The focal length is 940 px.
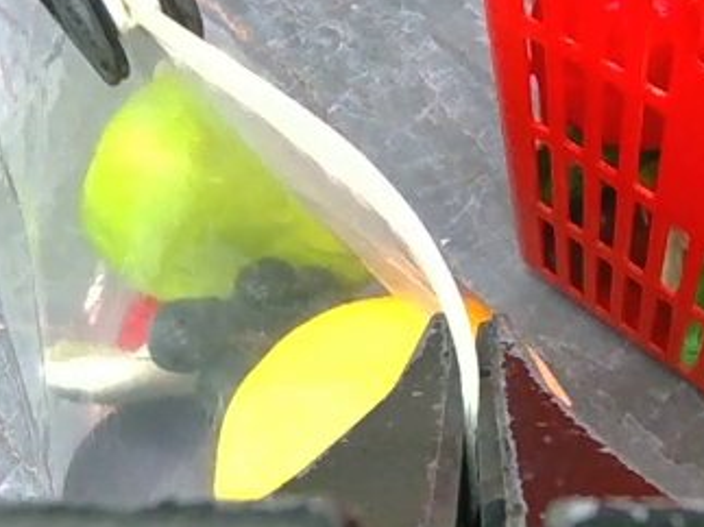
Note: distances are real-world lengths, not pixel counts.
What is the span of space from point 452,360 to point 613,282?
0.264 m

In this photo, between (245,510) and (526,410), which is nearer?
(245,510)

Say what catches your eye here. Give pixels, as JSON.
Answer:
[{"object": "white strip", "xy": [330, 146]}]

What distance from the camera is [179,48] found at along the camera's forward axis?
0.568 ft

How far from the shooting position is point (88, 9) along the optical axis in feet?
0.572

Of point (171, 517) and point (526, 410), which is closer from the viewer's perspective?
point (171, 517)

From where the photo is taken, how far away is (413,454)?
0.295ft

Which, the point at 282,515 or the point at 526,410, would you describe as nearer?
the point at 282,515

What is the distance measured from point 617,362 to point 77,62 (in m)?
0.273

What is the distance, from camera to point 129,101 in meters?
0.207

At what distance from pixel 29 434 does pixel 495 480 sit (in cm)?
36.2

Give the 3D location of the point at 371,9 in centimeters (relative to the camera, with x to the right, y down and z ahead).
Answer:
(1.2, -14.7, 54.2)

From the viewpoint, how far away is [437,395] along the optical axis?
107 mm

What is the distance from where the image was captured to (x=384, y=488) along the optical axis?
0.081 m

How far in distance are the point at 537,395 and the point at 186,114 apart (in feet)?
0.387

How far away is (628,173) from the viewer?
0.306 metres

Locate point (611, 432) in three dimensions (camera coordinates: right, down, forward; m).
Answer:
(0.109, 0.071, 0.386)

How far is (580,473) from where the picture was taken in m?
0.083
